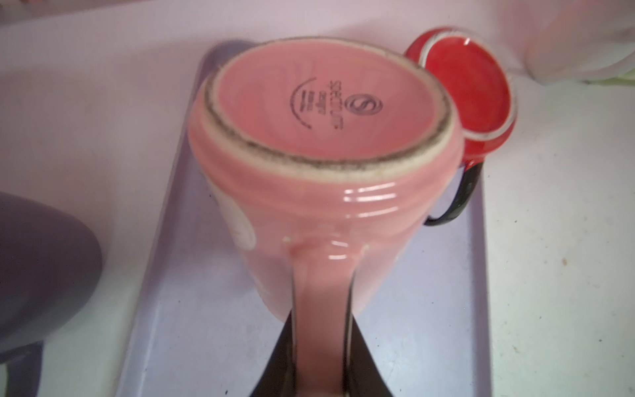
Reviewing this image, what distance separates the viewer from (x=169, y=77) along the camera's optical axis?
18.1 centimetres

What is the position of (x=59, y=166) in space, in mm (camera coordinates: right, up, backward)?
(-181, 18, -154)

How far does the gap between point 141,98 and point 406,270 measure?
25.3 cm

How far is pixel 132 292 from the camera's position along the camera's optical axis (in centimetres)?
15.0

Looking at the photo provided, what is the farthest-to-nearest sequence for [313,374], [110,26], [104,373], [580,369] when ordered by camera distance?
[580,369]
[110,26]
[104,373]
[313,374]

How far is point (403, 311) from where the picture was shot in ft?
0.613

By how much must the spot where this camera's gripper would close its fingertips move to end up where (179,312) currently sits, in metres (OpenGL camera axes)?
(-0.095, -0.024, -0.058)

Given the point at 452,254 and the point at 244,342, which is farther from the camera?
the point at 452,254

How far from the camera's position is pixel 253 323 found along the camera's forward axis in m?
0.161

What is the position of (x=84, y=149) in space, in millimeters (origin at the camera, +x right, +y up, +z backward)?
(-169, 30, -159)

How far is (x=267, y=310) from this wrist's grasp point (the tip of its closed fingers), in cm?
8.5

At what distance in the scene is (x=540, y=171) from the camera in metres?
0.253

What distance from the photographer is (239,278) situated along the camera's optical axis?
0.539 ft

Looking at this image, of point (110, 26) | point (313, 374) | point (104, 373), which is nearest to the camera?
point (313, 374)

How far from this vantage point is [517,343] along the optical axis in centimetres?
20.8

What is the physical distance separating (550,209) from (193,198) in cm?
35.9

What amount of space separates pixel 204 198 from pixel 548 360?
0.343 meters

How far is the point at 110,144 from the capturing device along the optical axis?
16.3 cm

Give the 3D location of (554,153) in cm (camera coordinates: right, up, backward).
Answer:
(27.8, 4.6, -26.2)

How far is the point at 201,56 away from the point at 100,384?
0.758 ft

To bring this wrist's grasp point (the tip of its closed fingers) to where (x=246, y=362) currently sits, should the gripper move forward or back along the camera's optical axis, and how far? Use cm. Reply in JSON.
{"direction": "forward", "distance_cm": 6.2}

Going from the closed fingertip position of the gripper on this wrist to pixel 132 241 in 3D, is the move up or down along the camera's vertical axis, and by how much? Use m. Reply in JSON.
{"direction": "up", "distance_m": 0.021}

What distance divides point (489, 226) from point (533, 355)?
0.385 feet

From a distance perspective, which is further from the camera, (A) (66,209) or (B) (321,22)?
(B) (321,22)

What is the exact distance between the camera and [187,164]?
0.169 meters

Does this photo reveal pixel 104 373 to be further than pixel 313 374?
Yes
